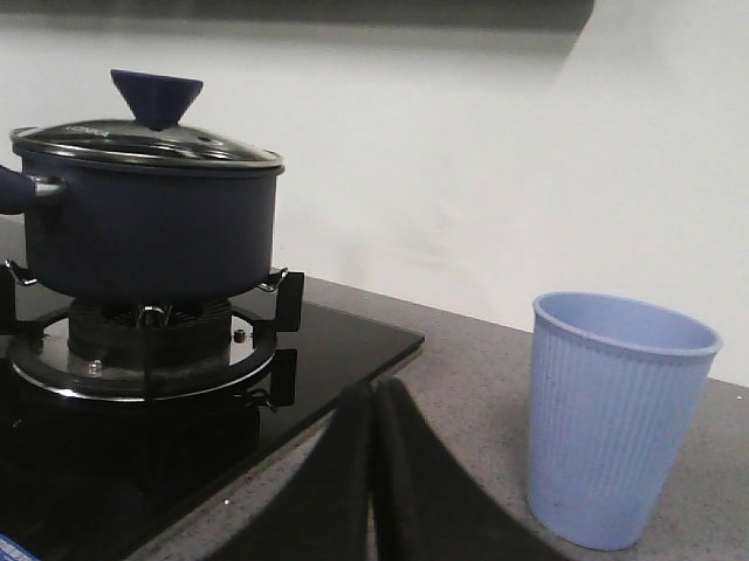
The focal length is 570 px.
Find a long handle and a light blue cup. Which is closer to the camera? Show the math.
Long handle: at (21, 192), depth: about 30.8 cm
Light blue cup: at (620, 368), depth: about 23.7 cm
Depths: 23.7 < 30.8
Closer: light blue cup
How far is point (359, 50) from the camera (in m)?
0.613
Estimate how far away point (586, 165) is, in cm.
52.8
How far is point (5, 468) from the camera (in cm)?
27.8
